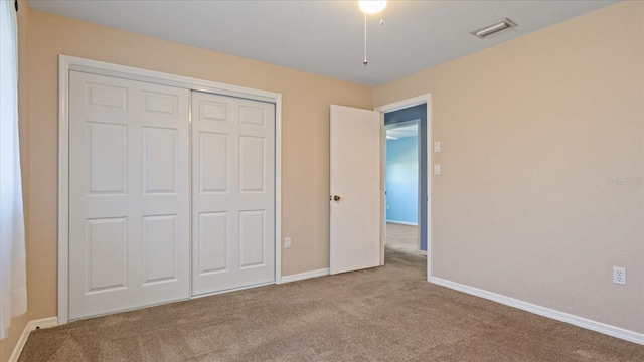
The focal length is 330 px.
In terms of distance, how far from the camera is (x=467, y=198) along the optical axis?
3.34m

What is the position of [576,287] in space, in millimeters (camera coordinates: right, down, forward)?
(1943, 812, 2553)

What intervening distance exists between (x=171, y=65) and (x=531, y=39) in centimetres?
314

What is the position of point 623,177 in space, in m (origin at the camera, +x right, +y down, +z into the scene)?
(2.11, -0.02, 2.33)

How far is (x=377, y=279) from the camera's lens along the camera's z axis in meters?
3.76

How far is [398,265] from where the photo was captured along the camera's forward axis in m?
4.38

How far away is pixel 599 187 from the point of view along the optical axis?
2.44m

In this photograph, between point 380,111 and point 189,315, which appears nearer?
point 189,315

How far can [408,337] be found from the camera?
2.33 meters

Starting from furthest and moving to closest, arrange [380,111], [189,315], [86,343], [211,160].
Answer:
[380,111]
[211,160]
[189,315]
[86,343]

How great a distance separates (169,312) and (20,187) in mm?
1557

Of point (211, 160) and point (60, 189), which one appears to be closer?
point (60, 189)

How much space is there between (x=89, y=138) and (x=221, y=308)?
69.7 inches

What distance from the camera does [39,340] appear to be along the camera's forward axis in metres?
2.28

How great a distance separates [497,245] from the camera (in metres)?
3.07

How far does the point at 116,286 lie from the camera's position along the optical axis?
2.79m

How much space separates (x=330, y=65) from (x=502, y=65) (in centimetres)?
167

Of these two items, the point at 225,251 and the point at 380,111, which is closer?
the point at 225,251

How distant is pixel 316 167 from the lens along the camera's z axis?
3902 millimetres

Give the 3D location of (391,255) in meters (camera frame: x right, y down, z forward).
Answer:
(1.05, 1.12, 5.01)

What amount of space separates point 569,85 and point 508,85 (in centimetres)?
48

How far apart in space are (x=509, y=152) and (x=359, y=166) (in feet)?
5.50

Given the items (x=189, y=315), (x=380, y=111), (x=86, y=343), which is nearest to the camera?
(x=86, y=343)
